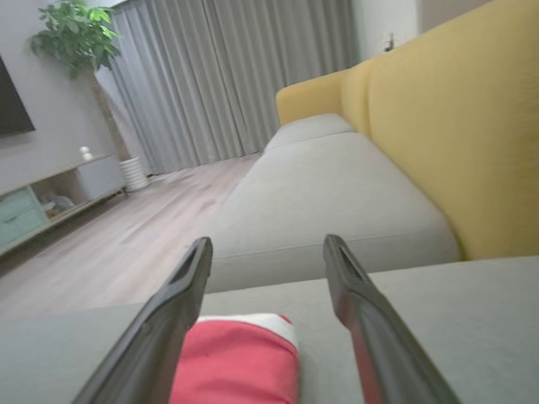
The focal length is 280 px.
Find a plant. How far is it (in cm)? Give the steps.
Location: (76, 37)
Opposite edges: (41, 20), (116, 55)
Span in the image = √((116 − 41)² + (55 − 20)²) = 83 px
Real span ≈ 78.1 cm
Distance = focal length × real span / span in the image = 280 × 78.1 / 83 = 263.5 cm
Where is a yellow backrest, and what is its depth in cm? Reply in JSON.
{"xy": [497, 108], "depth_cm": 37.8}
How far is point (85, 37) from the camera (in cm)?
262.4
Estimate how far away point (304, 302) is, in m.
0.337
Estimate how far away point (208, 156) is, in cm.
379.0
